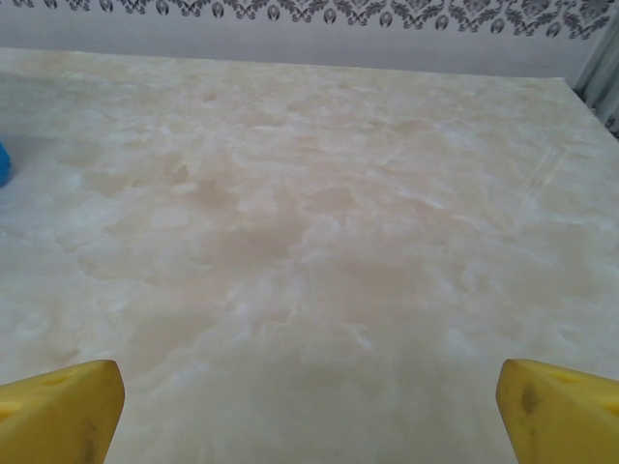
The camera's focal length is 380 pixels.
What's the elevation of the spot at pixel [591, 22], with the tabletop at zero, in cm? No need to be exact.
Relative to the tabletop, the height of the spot at pixel [591, 22] is 5 centimeters.
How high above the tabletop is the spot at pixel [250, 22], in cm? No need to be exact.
Relative to the tabletop, the height of the spot at pixel [250, 22] is 3 centimeters.
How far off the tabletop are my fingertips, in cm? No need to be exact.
The fingertips are 9 centimeters off the tabletop.
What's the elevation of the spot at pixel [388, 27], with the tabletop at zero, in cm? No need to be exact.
Relative to the tabletop, the height of the spot at pixel [388, 27] is 4 centimeters.
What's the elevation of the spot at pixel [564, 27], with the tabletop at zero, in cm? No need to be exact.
The spot at pixel [564, 27] is 5 centimeters above the tabletop.
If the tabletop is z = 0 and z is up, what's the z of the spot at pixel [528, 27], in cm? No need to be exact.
Relative to the tabletop, the height of the spot at pixel [528, 27] is 4 centimeters.
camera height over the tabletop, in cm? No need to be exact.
The lens's height over the tabletop is 18 centimeters.
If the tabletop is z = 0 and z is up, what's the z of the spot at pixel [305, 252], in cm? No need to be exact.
The spot at pixel [305, 252] is 0 centimeters above the tabletop.
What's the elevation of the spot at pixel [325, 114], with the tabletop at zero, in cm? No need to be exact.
Measured up from the tabletop, the spot at pixel [325, 114] is at 0 centimeters.
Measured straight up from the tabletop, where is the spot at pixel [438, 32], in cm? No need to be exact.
Relative to the tabletop, the height of the spot at pixel [438, 32] is 3 centimeters.
